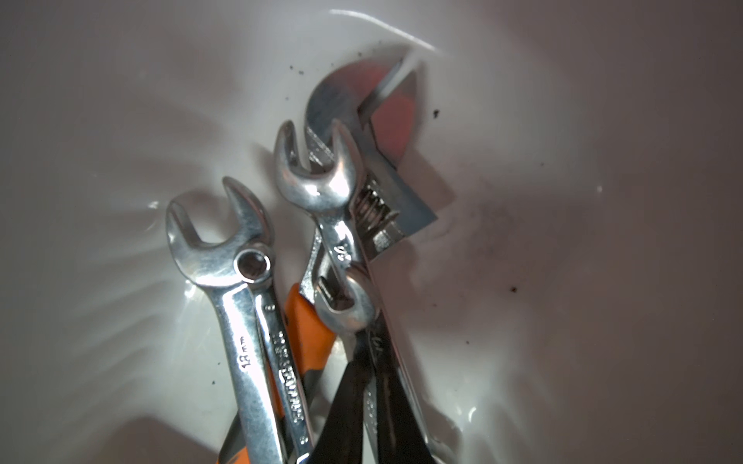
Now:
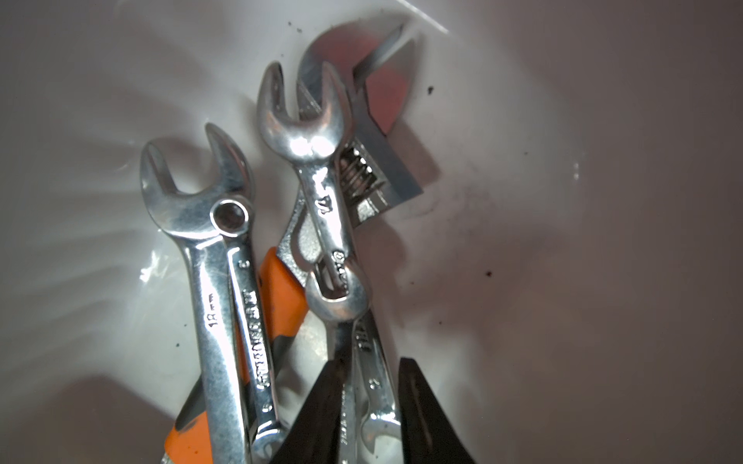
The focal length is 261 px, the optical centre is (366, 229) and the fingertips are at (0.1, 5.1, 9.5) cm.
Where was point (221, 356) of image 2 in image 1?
[256, 395]
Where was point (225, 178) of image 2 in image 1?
[245, 228]
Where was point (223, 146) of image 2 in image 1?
[241, 197]
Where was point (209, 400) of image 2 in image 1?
[249, 437]
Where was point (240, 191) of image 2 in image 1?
[260, 238]
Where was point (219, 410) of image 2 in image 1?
[259, 446]
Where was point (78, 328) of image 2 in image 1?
[123, 376]
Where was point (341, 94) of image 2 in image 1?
[351, 146]
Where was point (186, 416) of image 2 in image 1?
[228, 451]
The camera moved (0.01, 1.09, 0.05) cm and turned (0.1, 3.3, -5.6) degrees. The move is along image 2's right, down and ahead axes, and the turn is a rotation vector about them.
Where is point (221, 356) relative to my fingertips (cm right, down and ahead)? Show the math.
In image 1: (256, 395)
Lens distortion: small, but non-square pixels can throw off triangulation
Depth by eye ≈ 9.6 cm
Right of the camera ≈ -5.3 cm
Down from the camera ≈ 4.4 cm
Offset = (right, down, depth) - fingertips = (-5.3, 4.4, 9.6) - (0.1, 5.1, 9.5) = (-5.4, -0.7, 0.1) cm
Between the fingers? no
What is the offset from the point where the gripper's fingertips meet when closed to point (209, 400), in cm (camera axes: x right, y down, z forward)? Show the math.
In image 1: (249, 437)
Lens distortion: small, but non-square pixels can throw off triangulation
Depth by eye ≈ 9.8 cm
Right of the camera ≈ -5.9 cm
Down from the camera ≈ 6.0 cm
Offset = (right, down, depth) - fingertips = (-5.9, 6.0, 9.8) - (0.1, 5.1, 9.5) = (-6.0, 0.9, 0.3) cm
Between the fingers? no
